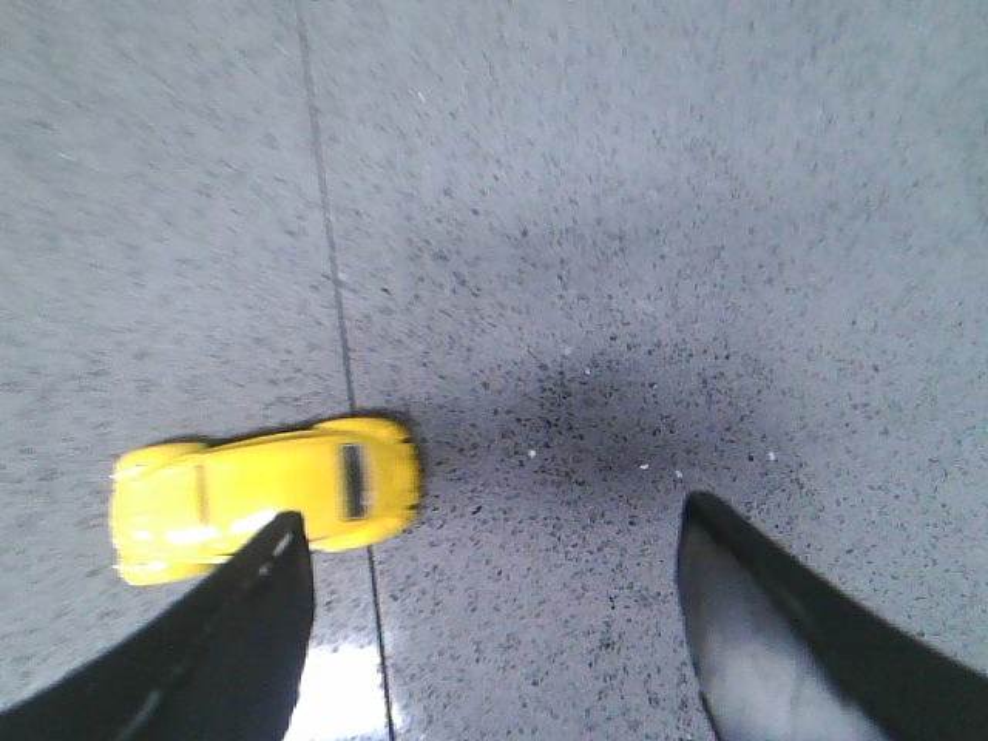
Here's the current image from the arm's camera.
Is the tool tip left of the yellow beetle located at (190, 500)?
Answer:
No.
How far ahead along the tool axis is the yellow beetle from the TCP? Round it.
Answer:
About 0.13 meters.
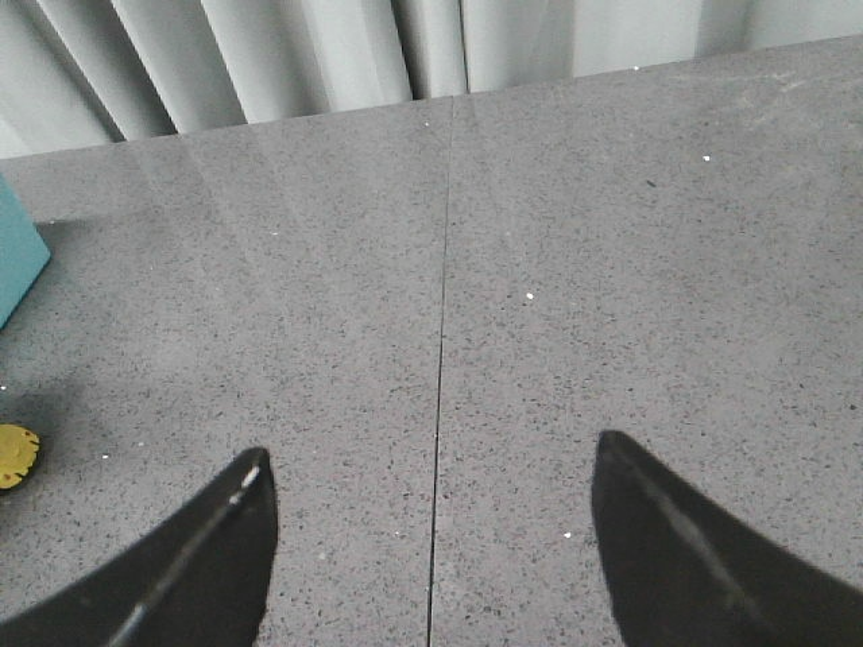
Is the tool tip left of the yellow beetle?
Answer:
No.
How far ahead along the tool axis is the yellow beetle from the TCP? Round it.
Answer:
About 0.27 meters.
